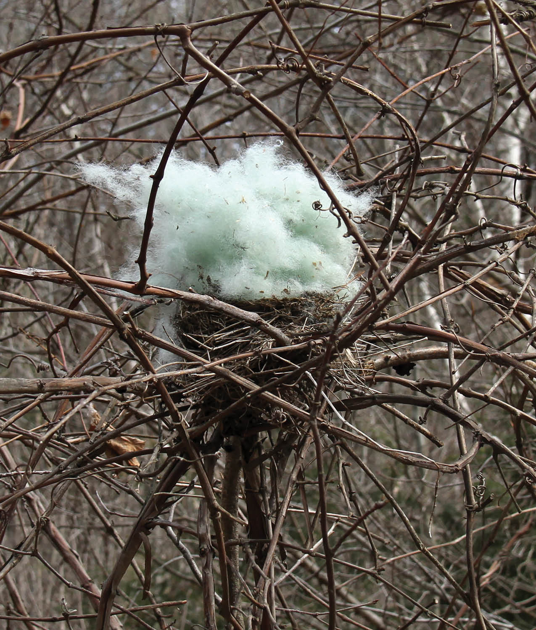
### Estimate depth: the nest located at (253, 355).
Approx. 49.6 cm.

